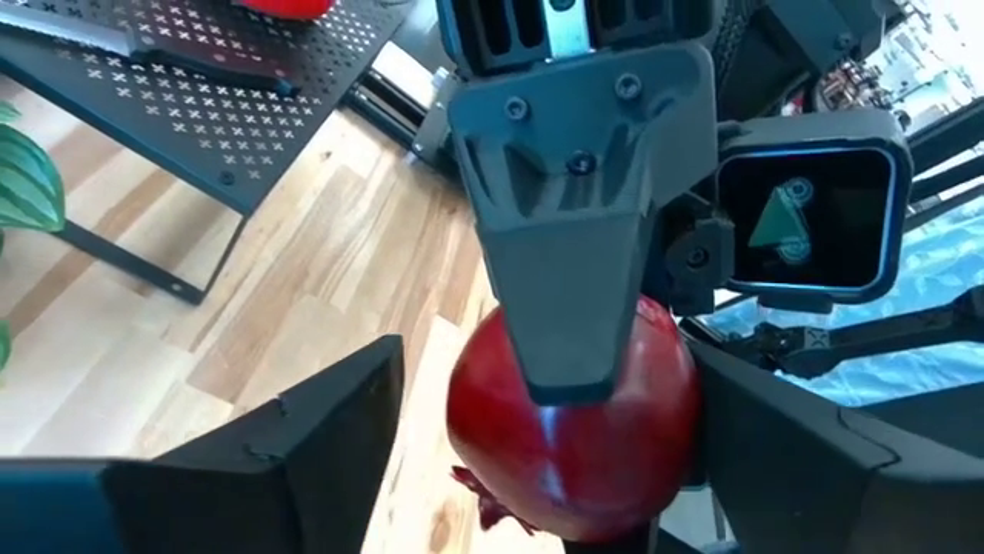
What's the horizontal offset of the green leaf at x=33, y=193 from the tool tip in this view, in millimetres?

250 millimetres left

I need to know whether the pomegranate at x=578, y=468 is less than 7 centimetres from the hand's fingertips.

yes

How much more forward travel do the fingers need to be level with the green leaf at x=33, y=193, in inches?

6.2 inches

